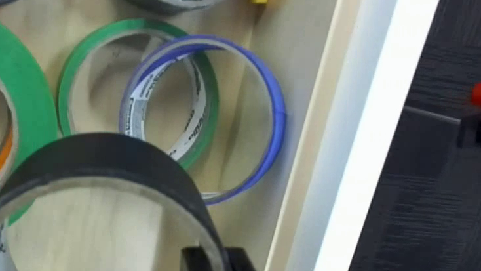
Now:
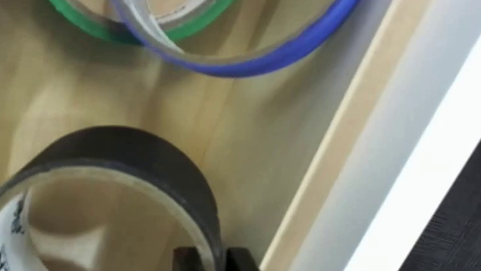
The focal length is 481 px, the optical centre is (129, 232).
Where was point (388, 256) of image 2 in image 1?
out of view
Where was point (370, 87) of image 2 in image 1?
[292, 205]
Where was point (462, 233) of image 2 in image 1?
[479, 210]
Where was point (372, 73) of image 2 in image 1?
[291, 198]
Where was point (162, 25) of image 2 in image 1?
hidden
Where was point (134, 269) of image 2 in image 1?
out of view
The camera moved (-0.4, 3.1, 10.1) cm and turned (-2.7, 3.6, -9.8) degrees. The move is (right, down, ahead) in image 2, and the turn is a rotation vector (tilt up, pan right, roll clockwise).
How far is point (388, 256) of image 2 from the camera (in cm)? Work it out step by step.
Match in image 1: out of view, so can't triangulate
Depth by eye ≈ 14.7 cm
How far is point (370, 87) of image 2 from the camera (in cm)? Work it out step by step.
Match in image 1: (292, 205)
Lens distortion: small
Corrected for the turn = (292, 205) rotated by (2.7, -3.6, 9.8) degrees = (264, 208)
Shift in y = 208 - 87 = 121 px
Pixels from centre = 208 - 232 = -24 px
Depth = (focal length × move down - pixels from centre × move ahead) / shift = (481 × 3.1 - (-24) × 10.1) / 121 = (1491.1 - (-242.4)) / 121 = 1733.5 / 121 = 14.3 cm
